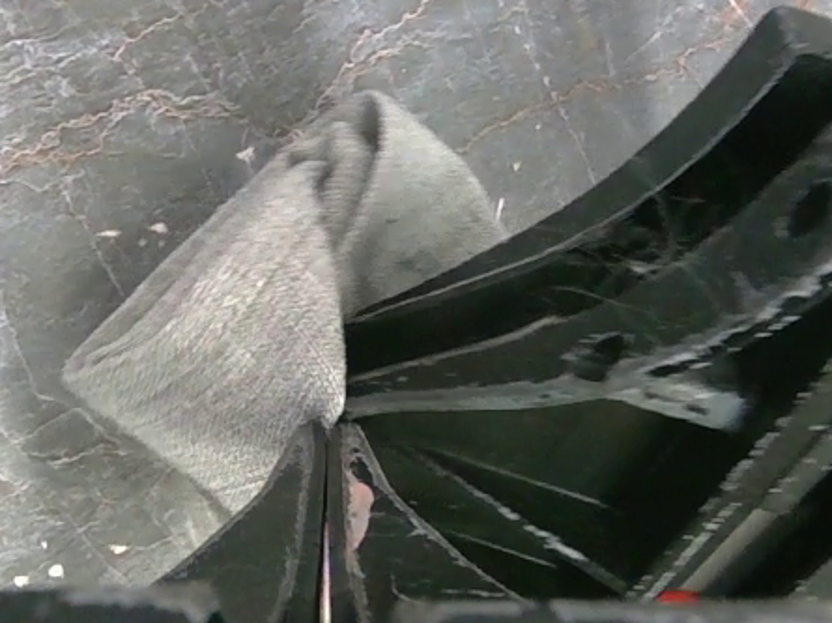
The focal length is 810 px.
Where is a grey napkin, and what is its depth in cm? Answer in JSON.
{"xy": [206, 369], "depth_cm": 15.2}
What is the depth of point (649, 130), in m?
0.227
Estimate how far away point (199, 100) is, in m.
0.180
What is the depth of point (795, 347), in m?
0.102
